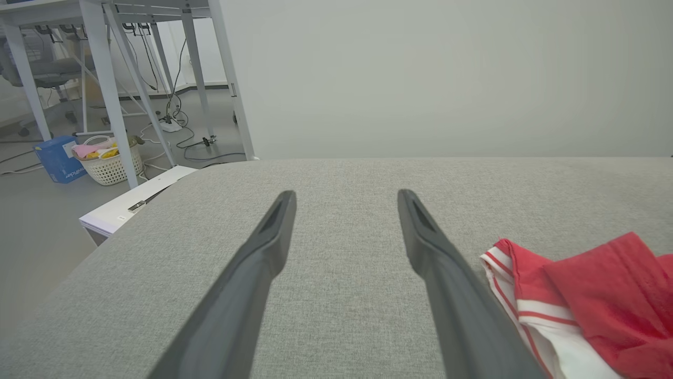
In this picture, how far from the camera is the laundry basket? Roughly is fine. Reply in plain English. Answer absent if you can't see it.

It's roughly 115 centimetres from the lens.

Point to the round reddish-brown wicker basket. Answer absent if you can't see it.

absent

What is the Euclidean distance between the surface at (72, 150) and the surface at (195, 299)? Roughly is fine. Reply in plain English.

That's roughly 155 centimetres.

